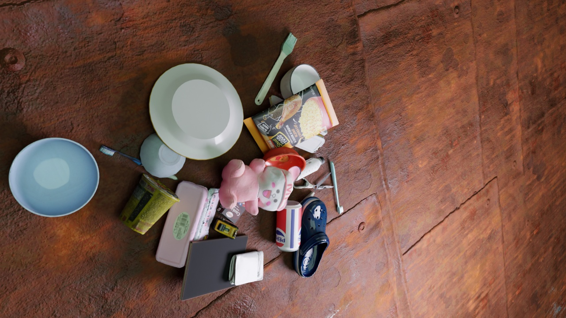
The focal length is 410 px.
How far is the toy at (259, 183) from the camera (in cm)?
102.5
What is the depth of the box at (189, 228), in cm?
99.1
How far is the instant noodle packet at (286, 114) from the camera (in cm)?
105.8
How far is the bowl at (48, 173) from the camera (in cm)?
78.5
